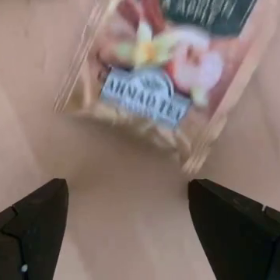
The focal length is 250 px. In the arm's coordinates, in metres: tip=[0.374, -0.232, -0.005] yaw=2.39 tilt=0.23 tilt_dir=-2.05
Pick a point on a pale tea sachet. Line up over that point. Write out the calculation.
Pale tea sachet: pixel (169, 65)
Spot straight below the gripper: (128, 184)
Gap right in the image ≈ 0.014 m
Gap up in the image ≈ 0.049 m
Image right, in the arm's axes = (cos(yaw), sin(yaw)) = (cos(2.39), sin(2.39)) = (-0.731, 0.683)
Image up, in the arm's axes = (-sin(yaw), cos(yaw)) = (-0.683, -0.731)
Move = gap right · image right + gap up · image up = 0.014 · (-0.731, 0.683) + 0.049 · (-0.683, -0.731) = (-0.044, -0.026) m
Target = tip + move = (0.374, -0.232) + (-0.044, -0.026) = (0.330, -0.258) m
Length of the move = √((-0.044)² + (-0.026)²) = 0.051 m
Lined up before moving (within 0.02 m)? 0.051 ≥ 0.02, so no
